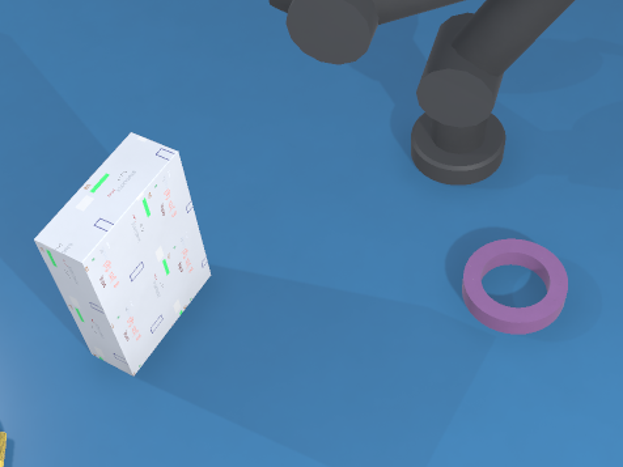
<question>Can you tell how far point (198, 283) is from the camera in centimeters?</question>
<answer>108.0</answer>
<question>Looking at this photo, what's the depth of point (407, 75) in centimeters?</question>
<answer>129.1</answer>
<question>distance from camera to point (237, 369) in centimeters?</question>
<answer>102.2</answer>
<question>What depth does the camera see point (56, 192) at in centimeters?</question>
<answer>120.1</answer>
